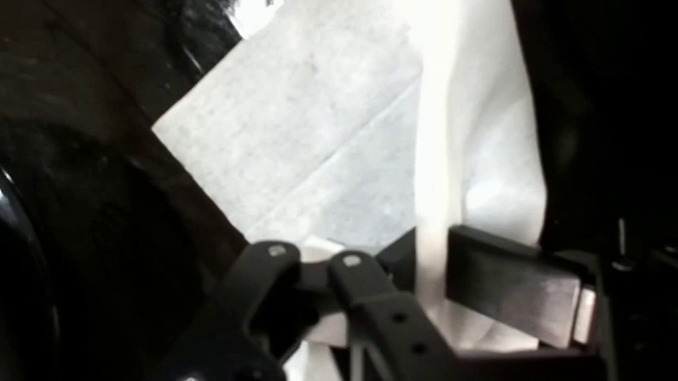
**How far does the point at [50, 53] lie from the point of view of this shot? A rough figure will do.**
173 mm.

**How far does the napkin near [314, 127] lie from the point of view of this shot? A rough figure will do.**
166 mm.

**How far does the point at [480, 117] lie from the point of view of this shot? A rough figure will do.**
152 mm.

**How far does the point at [252, 255] lie from the point of view of this shot? A rough figure will do.**
124 mm.

**How far does the point at [20, 207] lie from the point of view of this shot? A rough figure will do.**
179 mm.

**How far does the point at [568, 274] lie from the point of view of this shot? A rough figure will do.**
122 mm.

